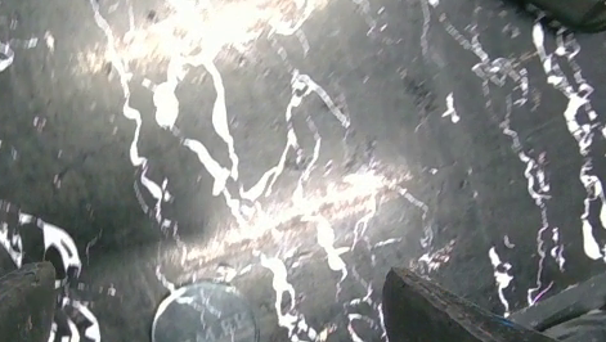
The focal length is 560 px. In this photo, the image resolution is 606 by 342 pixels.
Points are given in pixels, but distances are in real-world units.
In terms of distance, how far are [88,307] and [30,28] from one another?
14.1cm

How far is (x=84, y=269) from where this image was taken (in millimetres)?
269

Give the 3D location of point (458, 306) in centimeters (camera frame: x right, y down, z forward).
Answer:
(3.1, 2.7, 11.4)

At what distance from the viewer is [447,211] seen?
13.17 inches

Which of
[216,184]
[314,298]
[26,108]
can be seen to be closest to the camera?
[26,108]

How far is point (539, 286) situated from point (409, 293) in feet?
0.855

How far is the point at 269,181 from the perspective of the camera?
0.299 metres

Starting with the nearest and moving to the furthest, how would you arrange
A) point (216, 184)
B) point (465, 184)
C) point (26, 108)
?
1. point (26, 108)
2. point (216, 184)
3. point (465, 184)

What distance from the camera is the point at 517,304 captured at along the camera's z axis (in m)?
0.354

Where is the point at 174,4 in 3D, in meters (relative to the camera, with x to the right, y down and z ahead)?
(-0.065, -0.083, 0.278)

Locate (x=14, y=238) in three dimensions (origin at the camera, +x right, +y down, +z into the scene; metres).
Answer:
(-0.143, 0.033, 0.257)

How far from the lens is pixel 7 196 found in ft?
0.839

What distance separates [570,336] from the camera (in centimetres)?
37.5

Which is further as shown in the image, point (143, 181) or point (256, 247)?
point (256, 247)

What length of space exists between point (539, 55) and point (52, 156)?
279 mm

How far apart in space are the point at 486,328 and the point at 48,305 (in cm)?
10.5

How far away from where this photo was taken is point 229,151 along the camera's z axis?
0.291 m

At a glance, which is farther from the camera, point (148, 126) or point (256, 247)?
point (256, 247)

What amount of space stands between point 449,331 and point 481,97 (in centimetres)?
25.1

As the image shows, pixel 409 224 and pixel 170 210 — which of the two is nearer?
pixel 170 210

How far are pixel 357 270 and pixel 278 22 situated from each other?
0.466ft

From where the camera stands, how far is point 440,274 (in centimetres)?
33.5

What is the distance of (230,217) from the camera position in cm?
29.3
